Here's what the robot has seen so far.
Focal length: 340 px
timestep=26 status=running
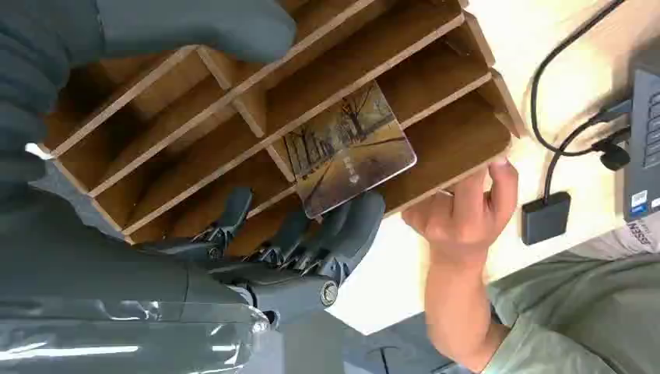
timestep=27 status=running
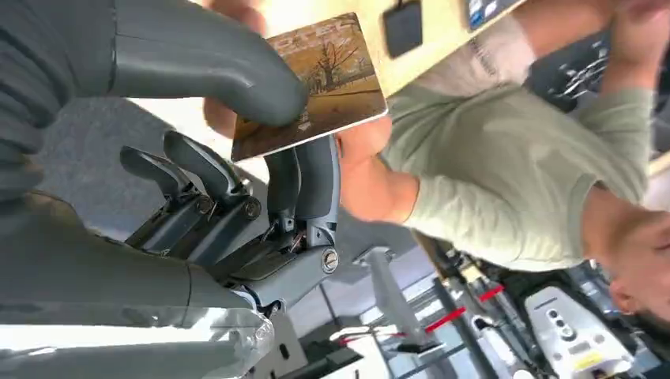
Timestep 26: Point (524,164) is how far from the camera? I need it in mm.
Looks like 359 millimeters.
